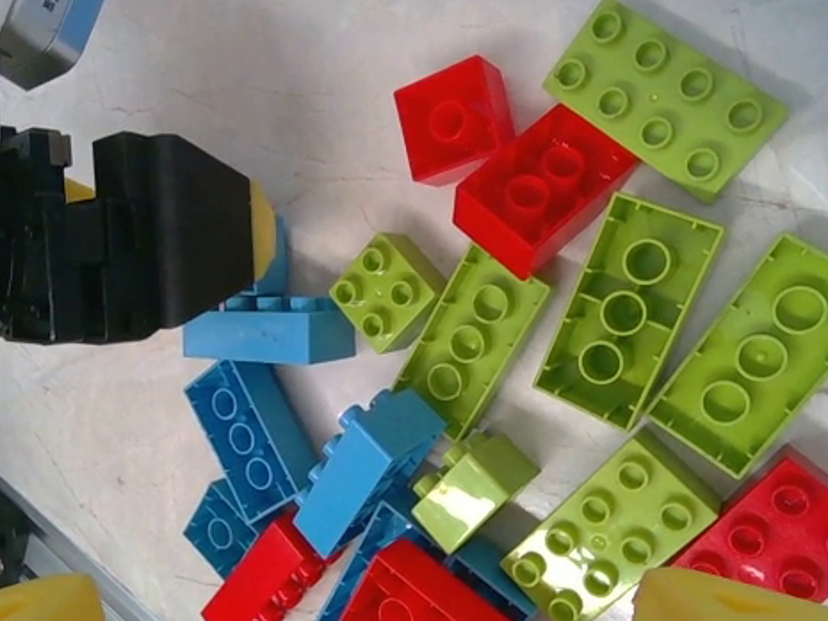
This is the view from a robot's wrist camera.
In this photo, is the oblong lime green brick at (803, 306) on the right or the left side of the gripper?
right

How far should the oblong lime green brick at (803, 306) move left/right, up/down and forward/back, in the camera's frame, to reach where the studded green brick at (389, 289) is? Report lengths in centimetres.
left by 11.1, up by 0.9, forward by 5.2

